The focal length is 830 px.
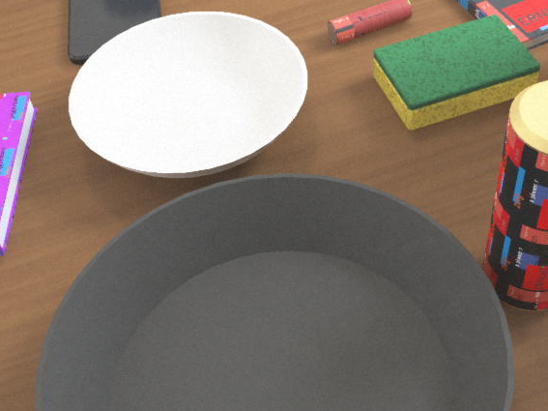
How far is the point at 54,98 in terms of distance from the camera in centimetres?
62.8

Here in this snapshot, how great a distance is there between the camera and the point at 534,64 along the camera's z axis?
56.8 centimetres

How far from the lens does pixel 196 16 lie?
617 millimetres

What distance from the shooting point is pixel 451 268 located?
0.453 m

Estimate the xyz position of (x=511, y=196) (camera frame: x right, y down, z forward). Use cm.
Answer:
(11.9, -0.4, 41.0)

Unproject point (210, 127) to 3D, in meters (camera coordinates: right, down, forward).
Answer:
(-0.045, -0.055, 0.587)

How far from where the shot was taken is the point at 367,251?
0.493 meters

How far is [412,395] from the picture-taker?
0.439 m

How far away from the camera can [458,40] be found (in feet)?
1.941

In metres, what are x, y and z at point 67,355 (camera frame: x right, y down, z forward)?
(-0.109, 0.079, 0.441)

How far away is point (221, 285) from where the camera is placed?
0.497 metres

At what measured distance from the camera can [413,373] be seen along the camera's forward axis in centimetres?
44.7
